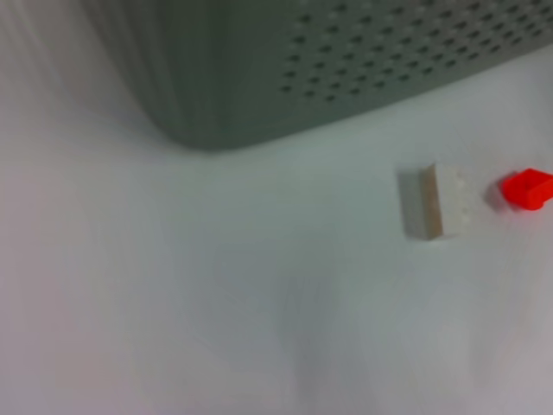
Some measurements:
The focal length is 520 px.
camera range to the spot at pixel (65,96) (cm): 23.1
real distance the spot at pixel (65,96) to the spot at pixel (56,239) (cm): 6.3
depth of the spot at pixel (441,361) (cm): 21.9
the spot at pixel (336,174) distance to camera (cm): 23.5
